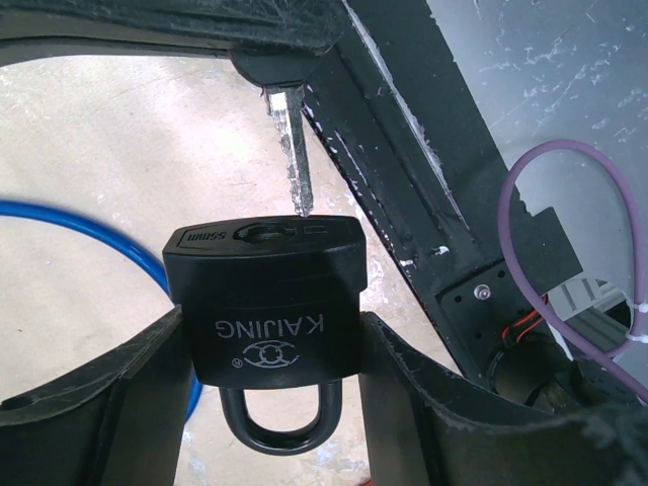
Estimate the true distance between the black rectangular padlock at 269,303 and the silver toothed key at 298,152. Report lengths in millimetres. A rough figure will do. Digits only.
42
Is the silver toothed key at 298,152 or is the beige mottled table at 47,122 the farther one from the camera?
beige mottled table
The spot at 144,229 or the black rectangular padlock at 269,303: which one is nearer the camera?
black rectangular padlock at 269,303
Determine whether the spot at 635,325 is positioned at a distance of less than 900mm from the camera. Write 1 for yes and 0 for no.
1
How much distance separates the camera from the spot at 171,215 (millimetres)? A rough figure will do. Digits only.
341
